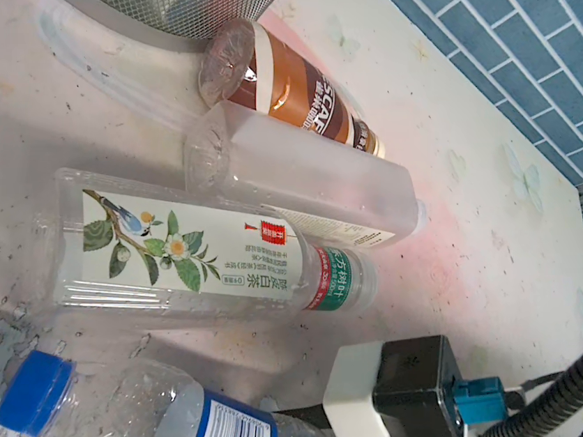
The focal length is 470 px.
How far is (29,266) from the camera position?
0.792 ft

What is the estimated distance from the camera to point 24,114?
0.869 feet

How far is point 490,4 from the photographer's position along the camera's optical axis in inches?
23.45

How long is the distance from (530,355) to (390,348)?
45.5 cm

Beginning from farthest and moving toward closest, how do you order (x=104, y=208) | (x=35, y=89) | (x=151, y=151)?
(x=151, y=151), (x=35, y=89), (x=104, y=208)

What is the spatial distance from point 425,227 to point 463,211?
0.089 m

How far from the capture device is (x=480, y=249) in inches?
21.06

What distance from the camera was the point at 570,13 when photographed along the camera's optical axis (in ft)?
1.939

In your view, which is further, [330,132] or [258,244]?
[330,132]

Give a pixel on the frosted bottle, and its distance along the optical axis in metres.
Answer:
(309,174), 0.306 metres

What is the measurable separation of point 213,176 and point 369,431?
0.164m

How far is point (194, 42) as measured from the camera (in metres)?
0.341

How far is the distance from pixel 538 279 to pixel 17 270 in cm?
60.3

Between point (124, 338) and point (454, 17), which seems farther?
point (454, 17)

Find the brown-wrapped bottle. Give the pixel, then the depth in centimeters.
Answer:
(287, 95), 31.4 centimeters

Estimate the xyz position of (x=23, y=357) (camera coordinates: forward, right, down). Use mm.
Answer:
(227, -126, 62)

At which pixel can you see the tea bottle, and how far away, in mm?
(179,252), 223 mm

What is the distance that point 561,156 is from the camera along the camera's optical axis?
0.818 meters

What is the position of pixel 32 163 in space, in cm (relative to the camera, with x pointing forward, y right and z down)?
(25.9, -13.4, -2.5)

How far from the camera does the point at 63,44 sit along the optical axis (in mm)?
293
